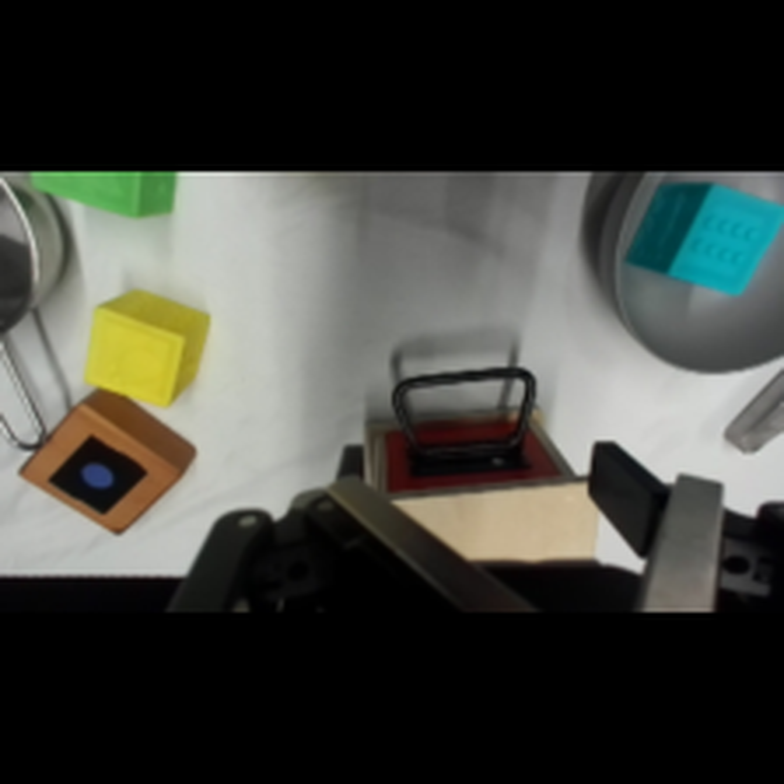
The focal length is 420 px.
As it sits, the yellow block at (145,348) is 52 millimetres tall.
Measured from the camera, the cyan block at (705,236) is 267 millimetres away.
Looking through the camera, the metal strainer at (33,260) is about 256 millimetres away.
